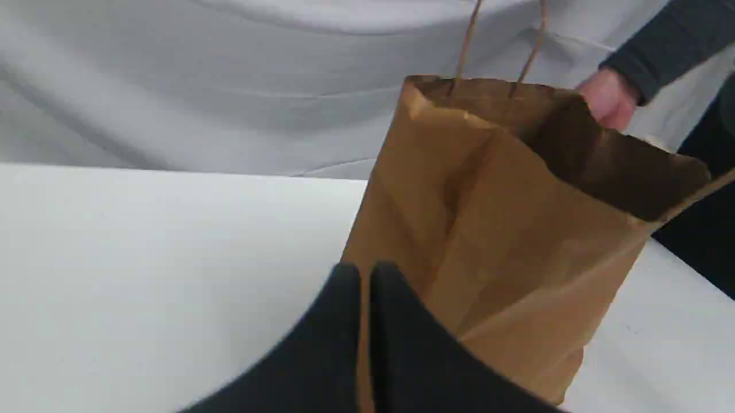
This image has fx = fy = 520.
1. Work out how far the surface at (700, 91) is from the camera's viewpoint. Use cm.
Roughly 166.2 centimetres.
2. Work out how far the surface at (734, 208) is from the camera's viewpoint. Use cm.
Roughly 81.4 centimetres.
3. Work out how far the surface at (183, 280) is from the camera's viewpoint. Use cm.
Roughly 51.3 centimetres.
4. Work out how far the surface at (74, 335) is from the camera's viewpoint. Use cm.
Roughly 42.0 centimetres.
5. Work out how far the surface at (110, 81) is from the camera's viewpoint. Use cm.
Roughly 109.1 centimetres.
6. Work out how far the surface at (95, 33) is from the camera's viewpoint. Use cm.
Roughly 102.4 centimetres.
